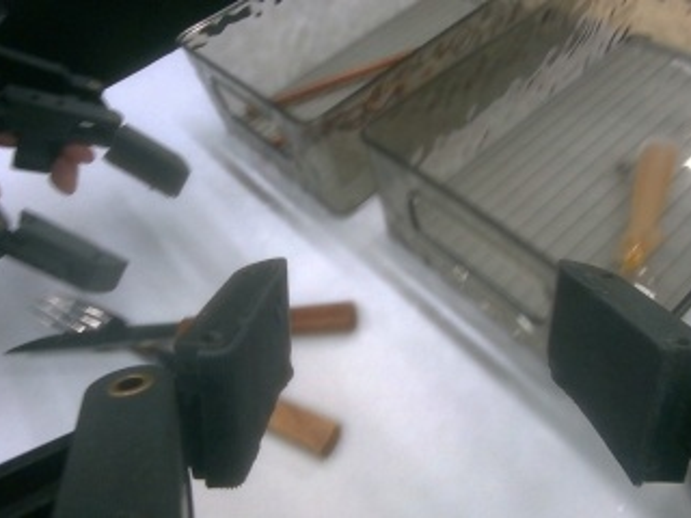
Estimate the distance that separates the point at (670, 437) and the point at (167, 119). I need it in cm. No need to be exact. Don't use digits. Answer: forty-one centimetres
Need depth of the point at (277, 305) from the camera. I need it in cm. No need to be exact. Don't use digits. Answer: nine centimetres
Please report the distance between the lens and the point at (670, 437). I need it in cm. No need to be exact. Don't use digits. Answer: seven centimetres
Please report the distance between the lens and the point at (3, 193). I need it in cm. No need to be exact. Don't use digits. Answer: thirty-eight centimetres
